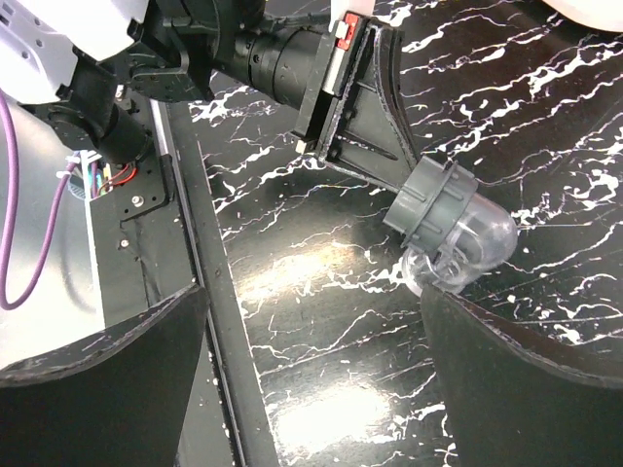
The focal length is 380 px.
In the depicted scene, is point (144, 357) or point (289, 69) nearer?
point (144, 357)

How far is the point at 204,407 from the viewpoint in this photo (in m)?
0.384

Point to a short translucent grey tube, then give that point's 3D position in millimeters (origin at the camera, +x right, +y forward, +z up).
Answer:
(469, 242), at (99, 243, -3)

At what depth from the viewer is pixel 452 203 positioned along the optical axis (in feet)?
0.775

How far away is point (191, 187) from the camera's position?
47.2 centimetres

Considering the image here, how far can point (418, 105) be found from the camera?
426 mm

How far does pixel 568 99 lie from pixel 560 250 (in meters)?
0.162

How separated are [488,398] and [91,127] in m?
0.441

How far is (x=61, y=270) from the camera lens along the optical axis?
0.476m

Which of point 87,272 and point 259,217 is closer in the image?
point 259,217

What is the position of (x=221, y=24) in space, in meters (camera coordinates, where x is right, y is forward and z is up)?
(-0.065, 0.260, 0.146)

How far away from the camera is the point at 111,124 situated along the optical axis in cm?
42.8

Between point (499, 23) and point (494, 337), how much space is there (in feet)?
1.530

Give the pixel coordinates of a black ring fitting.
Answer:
[427, 199]

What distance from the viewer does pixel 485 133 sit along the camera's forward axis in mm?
399

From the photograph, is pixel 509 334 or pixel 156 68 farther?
pixel 156 68

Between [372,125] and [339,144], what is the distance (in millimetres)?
28

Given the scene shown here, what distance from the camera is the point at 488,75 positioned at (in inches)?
16.41

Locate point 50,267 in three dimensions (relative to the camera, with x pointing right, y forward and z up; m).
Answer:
(-0.339, 0.482, -0.038)
